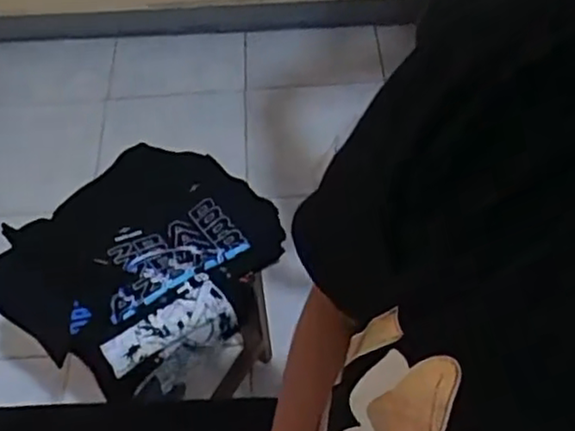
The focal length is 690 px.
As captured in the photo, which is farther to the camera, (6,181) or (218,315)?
(6,181)

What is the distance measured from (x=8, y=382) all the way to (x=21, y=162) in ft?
1.816

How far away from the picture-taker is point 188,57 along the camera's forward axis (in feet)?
6.013

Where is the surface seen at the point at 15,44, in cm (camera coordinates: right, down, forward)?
(-73.2, -46.0, 184.9)

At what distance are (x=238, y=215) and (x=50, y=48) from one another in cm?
117.7

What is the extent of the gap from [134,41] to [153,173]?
0.955 meters

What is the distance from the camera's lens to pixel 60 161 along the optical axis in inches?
68.62

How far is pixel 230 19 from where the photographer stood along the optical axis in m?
1.804

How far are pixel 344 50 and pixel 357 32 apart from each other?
0.177ft

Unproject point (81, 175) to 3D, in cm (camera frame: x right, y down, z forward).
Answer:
(-53.2, -10.3, 177.9)

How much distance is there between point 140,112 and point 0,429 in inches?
51.55

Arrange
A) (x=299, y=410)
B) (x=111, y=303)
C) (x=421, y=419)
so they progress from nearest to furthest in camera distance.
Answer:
(x=421, y=419), (x=299, y=410), (x=111, y=303)

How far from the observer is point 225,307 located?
93.2 cm

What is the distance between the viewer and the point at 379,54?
1.755 meters

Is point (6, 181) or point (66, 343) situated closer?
point (66, 343)

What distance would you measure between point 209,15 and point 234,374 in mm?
957

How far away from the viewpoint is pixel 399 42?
1.757 metres

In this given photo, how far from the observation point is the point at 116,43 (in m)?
1.861

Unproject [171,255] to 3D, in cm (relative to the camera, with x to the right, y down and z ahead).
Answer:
(-15.8, 5.5, 94.3)

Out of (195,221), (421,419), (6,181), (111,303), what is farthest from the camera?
(6,181)

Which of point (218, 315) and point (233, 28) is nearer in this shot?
point (218, 315)

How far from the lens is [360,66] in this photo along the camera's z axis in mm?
1756

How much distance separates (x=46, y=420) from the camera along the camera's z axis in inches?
23.50
